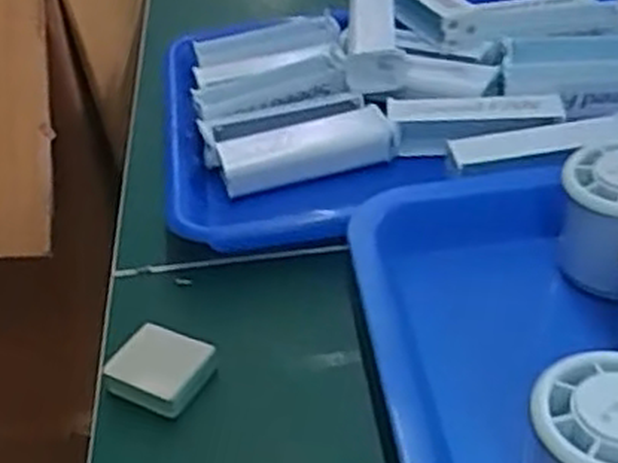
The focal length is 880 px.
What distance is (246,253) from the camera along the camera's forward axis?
0.48m

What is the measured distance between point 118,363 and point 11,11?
251 millimetres

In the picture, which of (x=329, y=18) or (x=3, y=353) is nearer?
(x=329, y=18)

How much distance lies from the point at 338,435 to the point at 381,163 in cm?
20.2

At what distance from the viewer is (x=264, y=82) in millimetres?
584

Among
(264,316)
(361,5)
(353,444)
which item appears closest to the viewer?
(353,444)

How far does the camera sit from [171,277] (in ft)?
1.56

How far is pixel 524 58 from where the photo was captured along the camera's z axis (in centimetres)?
56.5

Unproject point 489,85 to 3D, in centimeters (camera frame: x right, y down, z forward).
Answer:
(10.9, -8.9, 54.9)

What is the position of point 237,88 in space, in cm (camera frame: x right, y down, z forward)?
(-4.8, -9.4, 58.2)

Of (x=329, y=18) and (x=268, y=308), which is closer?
(x=268, y=308)

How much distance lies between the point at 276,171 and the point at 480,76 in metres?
0.15

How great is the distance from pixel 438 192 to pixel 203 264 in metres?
0.13

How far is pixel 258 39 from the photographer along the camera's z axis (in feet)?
2.03

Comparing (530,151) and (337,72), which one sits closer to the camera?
(530,151)

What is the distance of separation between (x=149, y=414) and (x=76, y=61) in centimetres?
28.6

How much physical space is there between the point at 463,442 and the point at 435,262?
0.315 feet

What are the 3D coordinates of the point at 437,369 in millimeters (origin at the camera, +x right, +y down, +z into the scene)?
(67, 73, 465)

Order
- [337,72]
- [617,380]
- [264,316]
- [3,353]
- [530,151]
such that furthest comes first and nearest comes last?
[3,353] → [337,72] → [530,151] → [264,316] → [617,380]

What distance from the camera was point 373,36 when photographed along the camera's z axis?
2.081 feet

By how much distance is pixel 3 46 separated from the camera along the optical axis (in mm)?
532

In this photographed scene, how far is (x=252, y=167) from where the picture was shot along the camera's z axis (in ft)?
1.66

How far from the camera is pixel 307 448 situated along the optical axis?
373 millimetres
